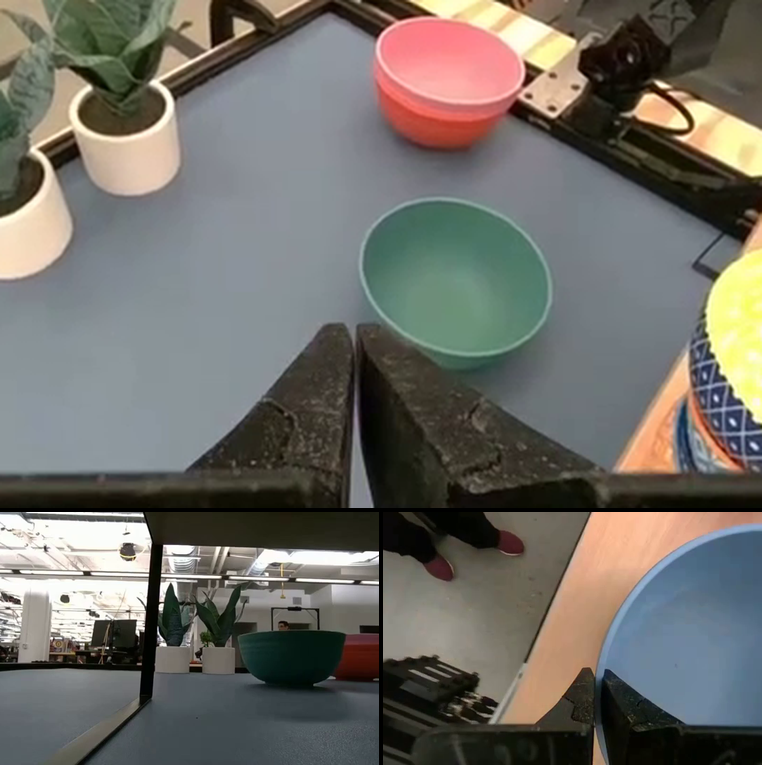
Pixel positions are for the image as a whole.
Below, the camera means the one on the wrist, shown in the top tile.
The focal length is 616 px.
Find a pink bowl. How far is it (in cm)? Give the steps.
Pixel: (446, 64)
Edges: (376, 57), (523, 73)
Apparent size = √((523 - 376)² + (73 - 57)²) = 148 px
Real size ≈ 15.1 cm
Distance from the camera = focal length · real size / apparent size = 616 · 15.1 / 148 = 62.8 cm
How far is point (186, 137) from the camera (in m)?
0.66
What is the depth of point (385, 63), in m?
0.64
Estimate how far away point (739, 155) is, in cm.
69.6
